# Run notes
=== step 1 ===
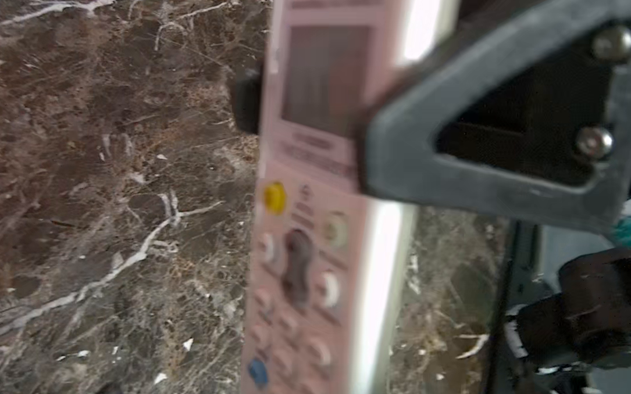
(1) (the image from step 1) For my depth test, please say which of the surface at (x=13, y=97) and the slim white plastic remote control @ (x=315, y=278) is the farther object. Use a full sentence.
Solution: Out of the surface at (x=13, y=97) and the slim white plastic remote control @ (x=315, y=278), the one further from the camera is the surface at (x=13, y=97).
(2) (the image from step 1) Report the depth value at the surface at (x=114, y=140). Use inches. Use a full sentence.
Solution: The depth of the surface at (x=114, y=140) is 14.2 inches.
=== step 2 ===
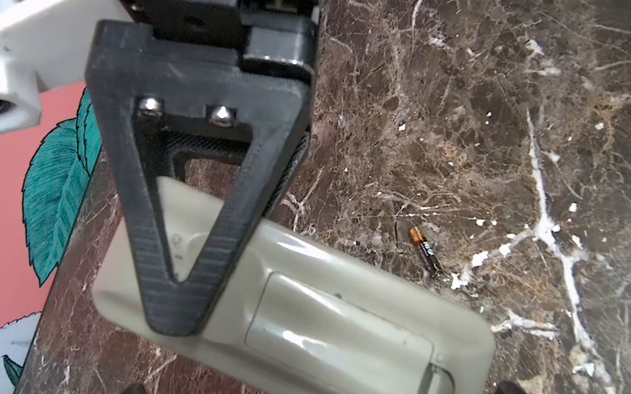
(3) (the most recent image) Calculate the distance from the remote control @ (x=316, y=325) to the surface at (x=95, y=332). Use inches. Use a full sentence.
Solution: Going straight from the remote control @ (x=316, y=325) to the surface at (x=95, y=332) covers 18.0 inches.
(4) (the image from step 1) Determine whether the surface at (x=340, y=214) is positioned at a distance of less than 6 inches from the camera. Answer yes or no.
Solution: yes
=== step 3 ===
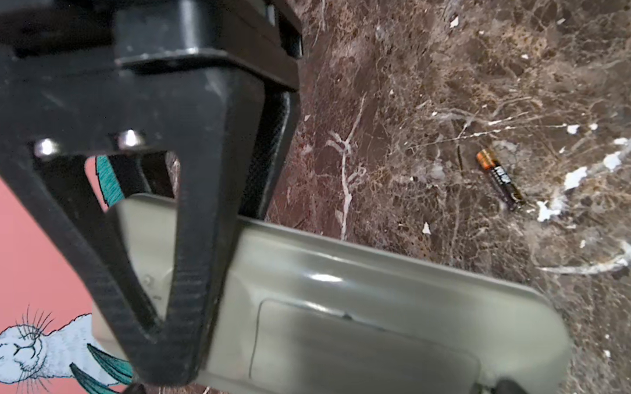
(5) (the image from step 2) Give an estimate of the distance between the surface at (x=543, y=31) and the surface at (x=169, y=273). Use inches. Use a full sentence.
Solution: The surface at (x=169, y=273) lies at a distance from the surface at (x=543, y=31) of about 15.0 inches.
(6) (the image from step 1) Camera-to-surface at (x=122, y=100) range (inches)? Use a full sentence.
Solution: From where the picture was taken, the surface at (x=122, y=100) is about 15.1 inches away.
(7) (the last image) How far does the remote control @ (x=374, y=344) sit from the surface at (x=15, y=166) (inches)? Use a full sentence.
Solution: Measured point to point, the surface at (x=15, y=166) and the remote control @ (x=374, y=344) are 3.7 inches apart.
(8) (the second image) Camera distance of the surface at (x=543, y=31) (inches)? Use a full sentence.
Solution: The camera is separated from the surface at (x=543, y=31) by 13.9 inches.
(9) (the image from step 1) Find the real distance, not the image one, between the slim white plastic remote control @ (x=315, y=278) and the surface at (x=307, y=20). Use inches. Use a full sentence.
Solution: distance from the slim white plastic remote control @ (x=315, y=278) to the surface at (x=307, y=20) is roughly 2.2 inches
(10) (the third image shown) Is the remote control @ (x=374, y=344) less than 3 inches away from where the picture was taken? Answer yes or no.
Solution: no
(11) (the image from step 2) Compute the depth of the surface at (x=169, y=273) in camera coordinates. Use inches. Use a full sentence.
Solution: The camera sees the surface at (x=169, y=273) at a depth of 4.7 inches.
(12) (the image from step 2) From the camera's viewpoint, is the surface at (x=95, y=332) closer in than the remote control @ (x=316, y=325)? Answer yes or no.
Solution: no
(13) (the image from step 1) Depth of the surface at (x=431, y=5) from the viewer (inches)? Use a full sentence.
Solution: Judging by eye, the surface at (x=431, y=5) is 2.8 inches from the camera.
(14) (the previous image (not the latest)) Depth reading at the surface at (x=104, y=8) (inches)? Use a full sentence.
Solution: Along the camera's viewing axis, the surface at (x=104, y=8) is 5.0 inches out.
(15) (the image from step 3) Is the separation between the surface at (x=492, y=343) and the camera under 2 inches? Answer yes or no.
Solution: no
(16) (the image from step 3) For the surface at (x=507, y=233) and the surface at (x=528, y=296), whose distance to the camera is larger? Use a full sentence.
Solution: Between the surface at (x=507, y=233) and the surface at (x=528, y=296), the one lying at greater depth is the surface at (x=507, y=233).
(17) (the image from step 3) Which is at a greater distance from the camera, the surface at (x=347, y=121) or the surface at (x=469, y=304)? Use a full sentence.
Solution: From the camera's viewpoint, the farther of the surface at (x=347, y=121) and the surface at (x=469, y=304) is the surface at (x=347, y=121).
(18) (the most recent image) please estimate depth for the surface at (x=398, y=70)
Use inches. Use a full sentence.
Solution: From where the picture was taken, the surface at (x=398, y=70) is about 12.8 inches away.
